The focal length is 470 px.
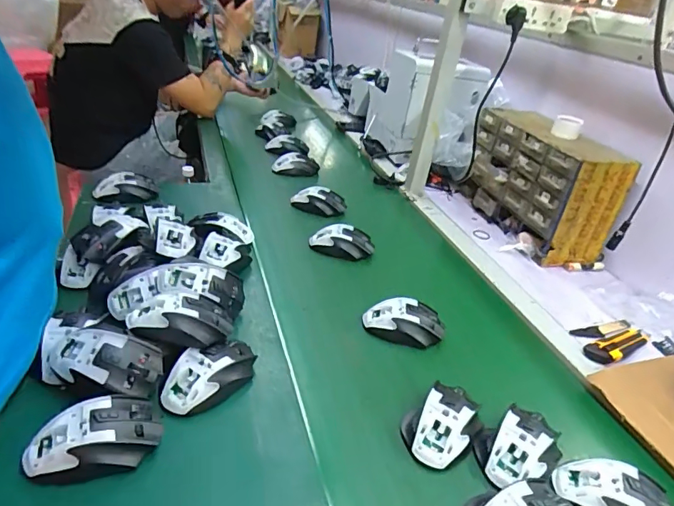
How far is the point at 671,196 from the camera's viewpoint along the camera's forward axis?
0.807 m

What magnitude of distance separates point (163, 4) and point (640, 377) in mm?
1731

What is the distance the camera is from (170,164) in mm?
1520

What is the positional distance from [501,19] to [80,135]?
124.4 centimetres

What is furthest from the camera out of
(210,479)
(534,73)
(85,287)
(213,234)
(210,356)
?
(534,73)

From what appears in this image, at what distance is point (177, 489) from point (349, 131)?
1311 millimetres

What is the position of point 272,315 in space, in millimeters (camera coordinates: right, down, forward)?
(-94, 91, 682)

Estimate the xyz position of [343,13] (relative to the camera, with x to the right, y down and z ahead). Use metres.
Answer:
(0.030, -1.190, 2.333)

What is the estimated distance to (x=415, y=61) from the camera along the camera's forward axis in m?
1.203

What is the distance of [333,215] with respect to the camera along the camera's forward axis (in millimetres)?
1034

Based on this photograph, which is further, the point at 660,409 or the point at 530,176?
the point at 530,176

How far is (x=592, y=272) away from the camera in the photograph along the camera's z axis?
0.939 metres

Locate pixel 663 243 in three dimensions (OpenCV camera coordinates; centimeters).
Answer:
(57.8, -1.7, 83.0)

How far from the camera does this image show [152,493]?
47.1 centimetres

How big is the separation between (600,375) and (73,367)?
0.656 metres

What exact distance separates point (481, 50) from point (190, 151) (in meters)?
1.177

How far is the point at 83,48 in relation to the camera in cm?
151.6

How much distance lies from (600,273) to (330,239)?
1.777 feet

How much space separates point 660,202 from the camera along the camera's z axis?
0.823 meters

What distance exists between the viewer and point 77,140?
148.1cm

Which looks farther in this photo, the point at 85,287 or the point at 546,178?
the point at 546,178

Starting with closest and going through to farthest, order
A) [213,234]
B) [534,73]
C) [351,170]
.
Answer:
1. [213,234]
2. [534,73]
3. [351,170]
